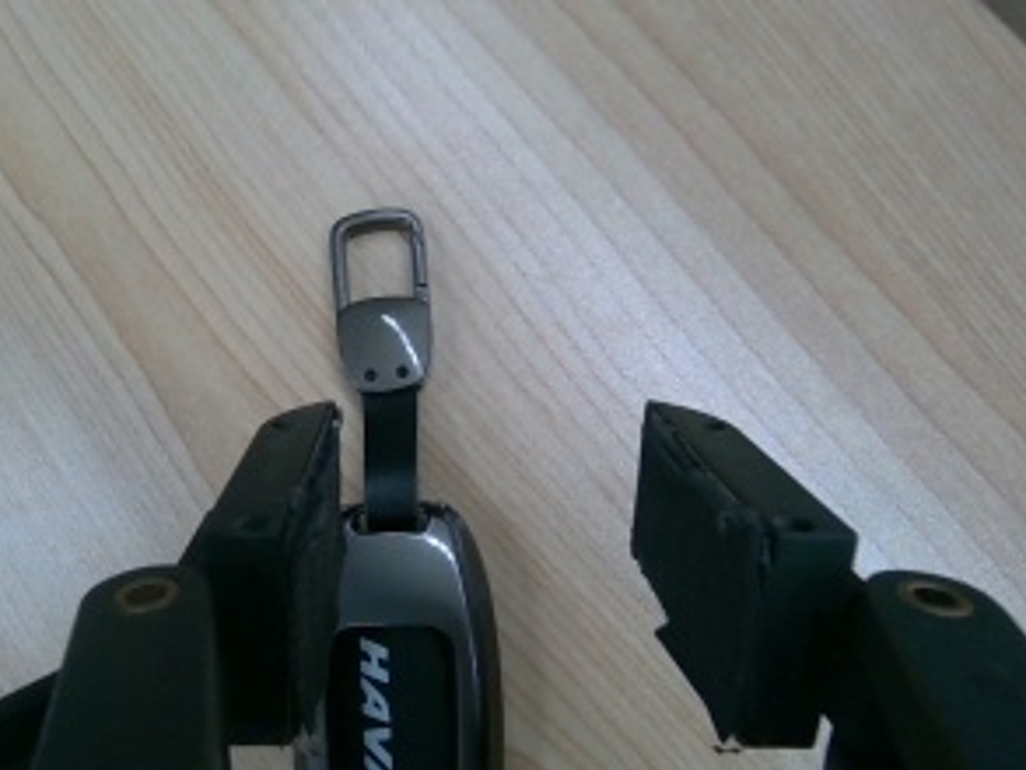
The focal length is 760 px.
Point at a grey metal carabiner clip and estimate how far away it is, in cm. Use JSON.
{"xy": [383, 323], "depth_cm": 16.5}
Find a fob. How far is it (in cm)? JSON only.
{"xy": [397, 743], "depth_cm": 14.8}
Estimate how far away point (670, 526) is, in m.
0.089
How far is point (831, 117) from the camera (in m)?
0.173
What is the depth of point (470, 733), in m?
0.147
